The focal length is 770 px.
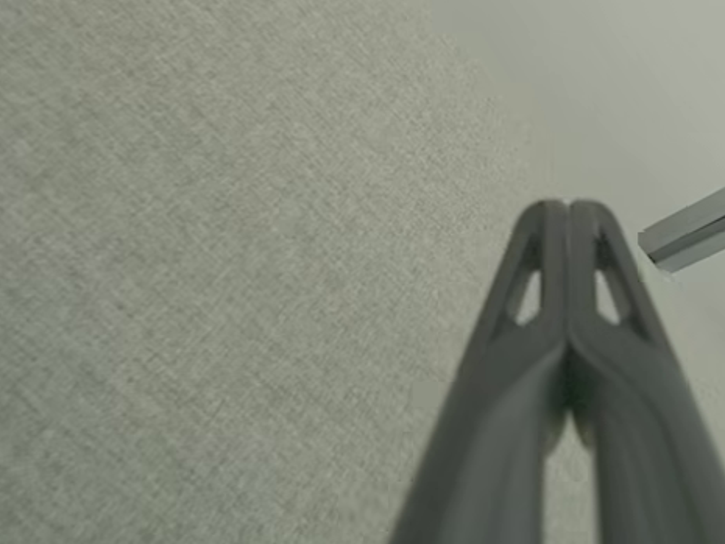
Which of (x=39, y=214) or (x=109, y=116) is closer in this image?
(x=39, y=214)

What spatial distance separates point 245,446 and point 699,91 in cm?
58.3

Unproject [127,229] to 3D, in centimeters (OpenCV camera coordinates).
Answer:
(-5.7, -1.1, 21.6)

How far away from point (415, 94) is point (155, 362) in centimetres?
17.6

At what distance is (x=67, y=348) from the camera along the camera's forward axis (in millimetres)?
196

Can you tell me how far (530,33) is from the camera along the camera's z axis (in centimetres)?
68.7

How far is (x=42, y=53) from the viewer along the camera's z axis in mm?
223

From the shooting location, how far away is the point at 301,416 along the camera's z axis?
22.4cm

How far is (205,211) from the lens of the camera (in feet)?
0.766

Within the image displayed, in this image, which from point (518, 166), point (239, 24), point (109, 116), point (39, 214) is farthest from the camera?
point (518, 166)

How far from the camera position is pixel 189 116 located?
24.4cm

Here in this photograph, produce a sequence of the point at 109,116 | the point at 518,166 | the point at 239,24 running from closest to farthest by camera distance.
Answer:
the point at 109,116 < the point at 239,24 < the point at 518,166

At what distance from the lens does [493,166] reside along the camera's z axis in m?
0.350

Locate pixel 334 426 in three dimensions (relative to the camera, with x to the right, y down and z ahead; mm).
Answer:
(-6, 42, 229)

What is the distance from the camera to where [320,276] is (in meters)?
0.249

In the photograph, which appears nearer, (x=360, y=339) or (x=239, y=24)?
(x=360, y=339)

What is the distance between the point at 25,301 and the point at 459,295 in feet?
0.464

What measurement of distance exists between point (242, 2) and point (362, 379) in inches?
5.56

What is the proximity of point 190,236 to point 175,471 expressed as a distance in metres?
0.062

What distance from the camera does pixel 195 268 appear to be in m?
0.224

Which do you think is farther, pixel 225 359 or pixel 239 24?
pixel 239 24

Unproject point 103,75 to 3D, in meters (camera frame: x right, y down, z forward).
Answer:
(-0.069, -0.055, 0.232)

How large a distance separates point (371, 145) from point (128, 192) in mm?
99
